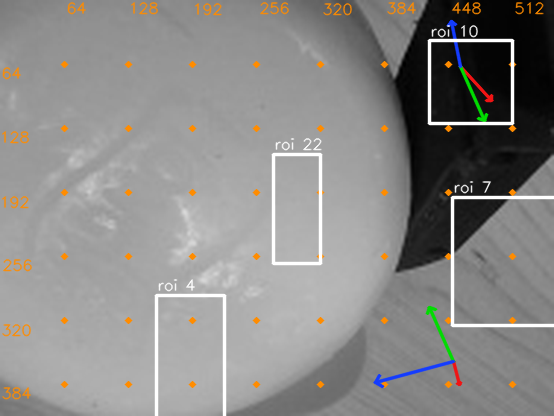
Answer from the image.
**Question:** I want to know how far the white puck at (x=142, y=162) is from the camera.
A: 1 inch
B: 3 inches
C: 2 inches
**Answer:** B: 3 inches

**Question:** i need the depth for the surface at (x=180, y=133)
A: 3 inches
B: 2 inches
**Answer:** A: 3 inches

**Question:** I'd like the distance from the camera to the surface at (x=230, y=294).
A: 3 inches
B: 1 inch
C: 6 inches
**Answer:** A: 3 inches

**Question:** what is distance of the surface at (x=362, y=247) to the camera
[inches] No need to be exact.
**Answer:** 3 inches

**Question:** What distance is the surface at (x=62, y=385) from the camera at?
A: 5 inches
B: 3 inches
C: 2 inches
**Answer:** B: 3 inches

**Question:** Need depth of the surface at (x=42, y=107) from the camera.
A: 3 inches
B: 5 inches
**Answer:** A: 3 inches

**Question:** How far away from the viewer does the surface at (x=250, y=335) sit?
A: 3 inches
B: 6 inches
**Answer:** A: 3 inches

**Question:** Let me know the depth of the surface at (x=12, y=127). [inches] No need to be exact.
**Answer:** 3 inches

